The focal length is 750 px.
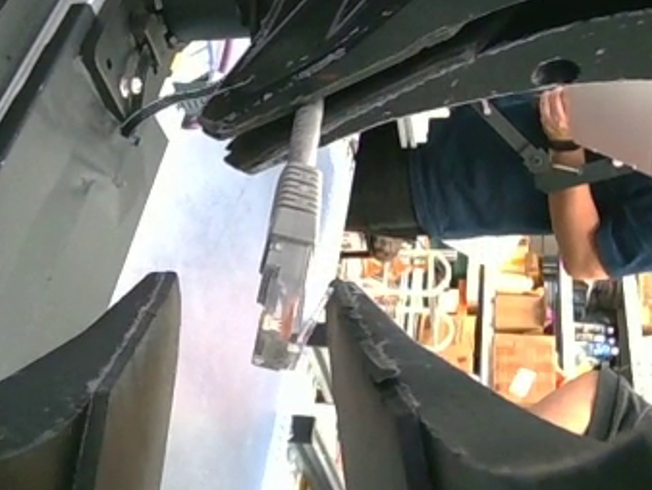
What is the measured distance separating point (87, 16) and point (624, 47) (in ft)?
1.04

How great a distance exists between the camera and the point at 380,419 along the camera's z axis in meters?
0.09

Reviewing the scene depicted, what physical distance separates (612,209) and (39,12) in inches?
51.23

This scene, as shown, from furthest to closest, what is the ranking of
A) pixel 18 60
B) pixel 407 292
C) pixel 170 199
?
pixel 407 292 > pixel 170 199 > pixel 18 60

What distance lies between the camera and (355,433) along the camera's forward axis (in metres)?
0.11

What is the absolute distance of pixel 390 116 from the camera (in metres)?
0.18

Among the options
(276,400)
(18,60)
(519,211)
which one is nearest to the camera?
(18,60)

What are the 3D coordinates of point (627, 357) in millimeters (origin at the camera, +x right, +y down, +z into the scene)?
(1445, 537, 3792)

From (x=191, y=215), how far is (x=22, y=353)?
207mm

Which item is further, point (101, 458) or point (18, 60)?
point (18, 60)

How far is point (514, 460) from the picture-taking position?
0.214ft

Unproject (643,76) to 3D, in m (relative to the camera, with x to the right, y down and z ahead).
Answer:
(0.064, -0.034, 0.156)

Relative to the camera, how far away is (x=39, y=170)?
1.166 ft

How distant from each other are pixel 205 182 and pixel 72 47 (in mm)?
191

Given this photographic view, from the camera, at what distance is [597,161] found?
1.45 m

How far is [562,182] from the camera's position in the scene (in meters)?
1.48

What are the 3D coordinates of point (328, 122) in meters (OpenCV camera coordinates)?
(0.000, -0.029, 0.177)

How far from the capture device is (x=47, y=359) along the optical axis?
0.10 metres

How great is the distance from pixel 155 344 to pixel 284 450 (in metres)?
0.67

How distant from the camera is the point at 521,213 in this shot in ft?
5.15

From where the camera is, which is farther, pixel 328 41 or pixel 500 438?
pixel 328 41

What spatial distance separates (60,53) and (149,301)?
0.972 ft

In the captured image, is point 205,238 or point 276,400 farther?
point 276,400
